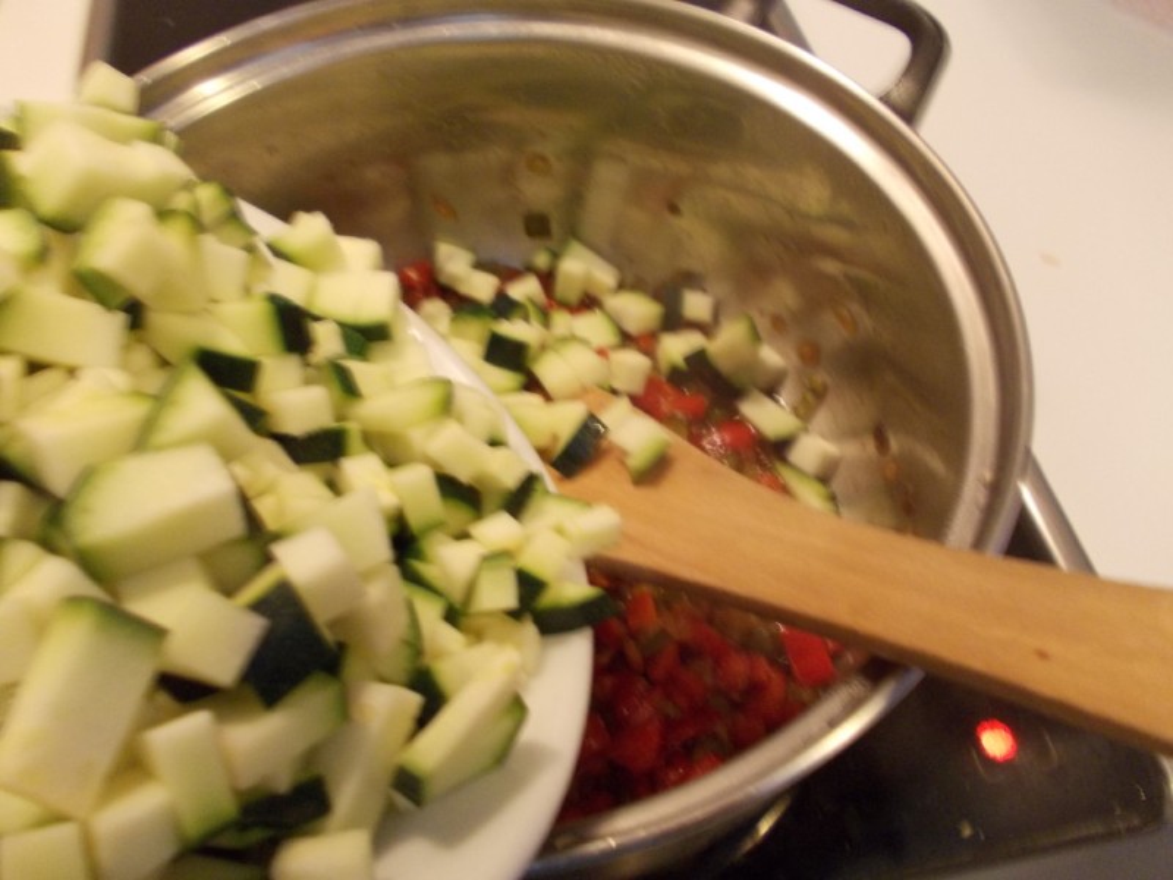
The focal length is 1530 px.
How far off is the diced red pepper at [670, 401] from the diced zucchini at [151, 509]?
16.9 cm.
What's the camera depth reading for the diced zucchini at [151, 509]?
23.0 cm.
Depth to the diced red pepper at [670, 401], please.
37.4 cm.
the depth at point [569, 140]?
36.9 cm.
Estimate how far from the lens point [656, 703] is.
32.6 cm.
does the camera sit more than 18 cm from point [1082, 434]
Yes.
how far is it point [656, 703] to point [569, 140]
13.7 cm.
Point [698, 663] from point [1082, 434], distance?
10.2 cm.
